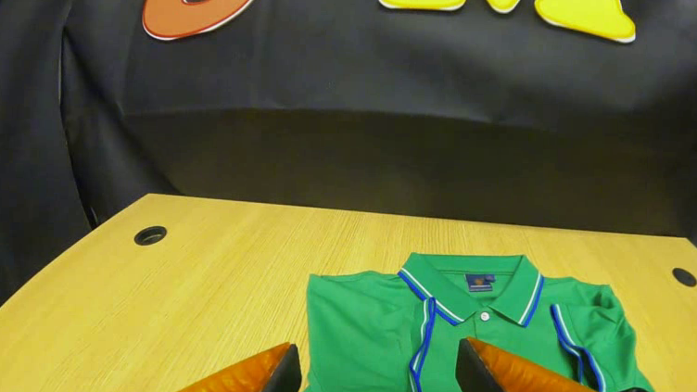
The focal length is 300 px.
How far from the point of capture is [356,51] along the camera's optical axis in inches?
12.01

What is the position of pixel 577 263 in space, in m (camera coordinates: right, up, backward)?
(0.336, -0.101, -0.330)

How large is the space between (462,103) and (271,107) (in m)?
0.236

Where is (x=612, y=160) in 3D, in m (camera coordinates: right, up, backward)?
(0.377, 0.078, -0.304)

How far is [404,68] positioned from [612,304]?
0.418m

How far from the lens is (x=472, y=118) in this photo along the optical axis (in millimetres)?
325

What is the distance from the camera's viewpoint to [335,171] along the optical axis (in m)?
0.415

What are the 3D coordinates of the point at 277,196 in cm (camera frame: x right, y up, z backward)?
(-11.1, 0.0, -45.7)

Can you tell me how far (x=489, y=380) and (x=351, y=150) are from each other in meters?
0.344

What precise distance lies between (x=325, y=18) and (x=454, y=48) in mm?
152

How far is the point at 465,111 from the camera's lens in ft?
1.058

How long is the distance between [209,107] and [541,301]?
0.517 m

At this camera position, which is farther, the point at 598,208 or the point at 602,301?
the point at 598,208

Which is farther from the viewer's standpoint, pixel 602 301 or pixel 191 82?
pixel 191 82

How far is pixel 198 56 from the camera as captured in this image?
338mm

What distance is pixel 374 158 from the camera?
1.273 ft

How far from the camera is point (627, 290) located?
0.874 ft

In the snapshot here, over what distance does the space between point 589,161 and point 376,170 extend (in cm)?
31.0

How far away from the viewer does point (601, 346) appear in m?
0.185

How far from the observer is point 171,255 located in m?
0.351
